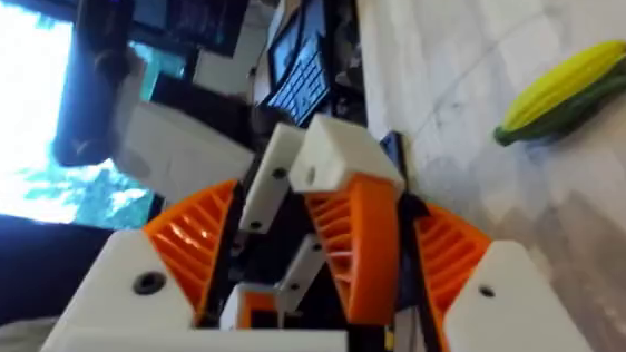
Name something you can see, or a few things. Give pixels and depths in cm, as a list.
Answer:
- corn-like vegetable (565, 87): 24.8 cm

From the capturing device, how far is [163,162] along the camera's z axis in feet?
0.857

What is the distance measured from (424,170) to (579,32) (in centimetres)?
17.9

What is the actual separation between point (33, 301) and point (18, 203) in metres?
1.218

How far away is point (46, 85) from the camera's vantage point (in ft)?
8.479

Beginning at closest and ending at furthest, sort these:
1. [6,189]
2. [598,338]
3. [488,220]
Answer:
[598,338], [488,220], [6,189]

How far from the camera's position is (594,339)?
227 mm

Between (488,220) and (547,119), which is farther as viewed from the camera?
(488,220)

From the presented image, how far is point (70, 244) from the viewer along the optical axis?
5.645 feet

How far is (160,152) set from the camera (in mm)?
259

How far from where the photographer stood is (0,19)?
8.216ft

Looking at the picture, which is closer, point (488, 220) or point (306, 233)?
point (306, 233)

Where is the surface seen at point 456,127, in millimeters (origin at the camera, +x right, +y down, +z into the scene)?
(134, -46, 381)

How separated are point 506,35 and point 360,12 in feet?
1.282

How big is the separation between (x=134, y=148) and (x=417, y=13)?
38.7 centimetres

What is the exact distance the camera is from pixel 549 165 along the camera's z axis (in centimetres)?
27.8

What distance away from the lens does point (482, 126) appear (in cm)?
34.7

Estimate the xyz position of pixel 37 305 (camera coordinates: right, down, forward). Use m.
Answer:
(-1.078, 0.508, 1.601)
